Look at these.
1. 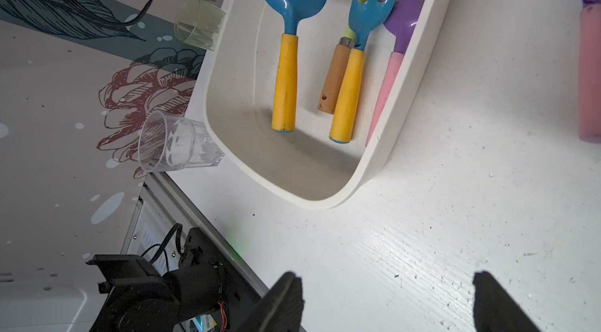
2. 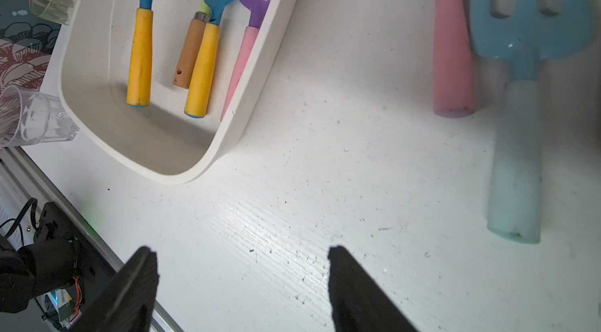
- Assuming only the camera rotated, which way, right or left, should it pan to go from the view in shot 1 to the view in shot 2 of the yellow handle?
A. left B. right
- B
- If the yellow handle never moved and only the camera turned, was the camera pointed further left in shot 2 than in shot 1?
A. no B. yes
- A
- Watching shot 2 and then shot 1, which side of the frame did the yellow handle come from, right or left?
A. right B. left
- B
